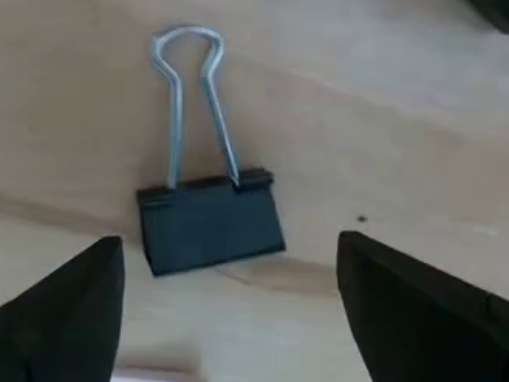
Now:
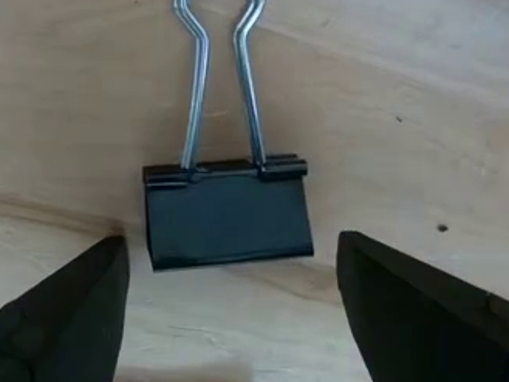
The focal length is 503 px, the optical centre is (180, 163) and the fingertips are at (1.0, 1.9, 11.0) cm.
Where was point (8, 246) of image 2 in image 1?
out of view
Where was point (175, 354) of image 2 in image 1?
[131, 336]
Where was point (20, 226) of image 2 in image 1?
out of view
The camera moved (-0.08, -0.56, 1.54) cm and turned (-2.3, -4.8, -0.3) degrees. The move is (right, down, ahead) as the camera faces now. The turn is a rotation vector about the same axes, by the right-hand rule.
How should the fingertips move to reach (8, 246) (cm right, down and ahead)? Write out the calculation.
Match in image 1: out of view, so can't triangulate
Estimated depth: about 10.5 cm
Right of the camera = (x - centre x) * depth / focal length = (8 - 180) * 10.5 / 503 = -3.6 cm
Down from the camera = (y - centre y) * depth / focal length = (246 - 163) * 10.5 / 503 = 1.7 cm
From the fingertips = (right, down, depth) - fingertips = (-3.6, 1.7, 10.5) - (1.0, 1.9, 11.0) = (-4.6, -0.2, -0.5) cm
Between the fingers? maybe
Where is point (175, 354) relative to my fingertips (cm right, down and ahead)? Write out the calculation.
Match in image 1: (131, 336)
Lens distortion: small
With the camera's turn undone = (131, 336) rotated by (2.3, 4.8, 0.3) degrees = (173, 313)
Parallax in y = 313 - 354 = -41 px
Pixels from centre = 313 - 163 = 150 px
Depth = (focal length * move down - pixels from centre * move ahead) / parallax = (503 * (-0.56) - 150 * 1.54) / (-41) = (-281.68 - 231) / (-41) = -512.68 / (-41) = 12.5 cm
Right of the camera = (x - centre x) * depth / focal length = (175 - 180) * 12.5 / 503 = -0.1 cm
Down from the camera = (y - centre y) * depth / focal length = (354 - 163) * 12.5 / 503 = 4.7 cm
From the fingertips = (right, down, depth) - fingertips = (-0.1, 4.7, 12.5) - (1.0, 1.9, 11.0) = (-1.1, 2.8, 1.5) cm
Between the fingers? no
